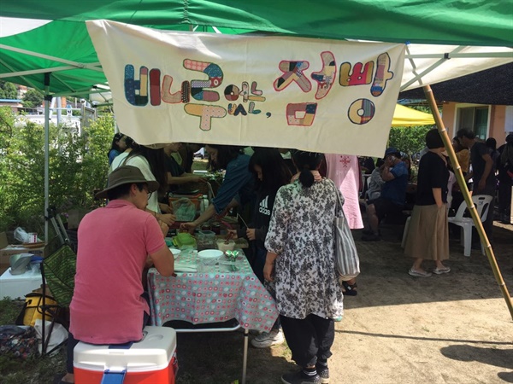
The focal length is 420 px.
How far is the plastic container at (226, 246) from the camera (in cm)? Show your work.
Opposite edges: (216, 244), (235, 244)
Actual span ≈ 14.4 cm
Span in the image = 235 − 216 = 19 px
Distance from the camera = focal length × actual span / span in the image = 420 × 14.4 / 19 = 318.3 cm
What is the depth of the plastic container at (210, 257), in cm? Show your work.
Opposite edges: (197, 255), (223, 255)
Actual span ≈ 19.0 cm
Span in the image = 223 − 197 = 26 px
Distance from the camera = focal length × actual span / span in the image = 420 × 19.0 / 26 = 306.9 cm
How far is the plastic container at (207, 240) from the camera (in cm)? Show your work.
Opposite edges: (195, 240), (216, 240)
Actual span ≈ 17.2 cm
Span in the image = 216 − 195 = 21 px
Distance from the camera = focal length × actual span / span in the image = 420 × 17.2 / 21 = 344.0 cm
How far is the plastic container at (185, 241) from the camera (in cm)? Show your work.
Opposite edges: (172, 240), (195, 240)
Actual span ≈ 18.7 cm
Span in the image = 195 − 172 = 23 px
Distance from the camera = focal length × actual span / span in the image = 420 × 18.7 / 23 = 341.5 cm
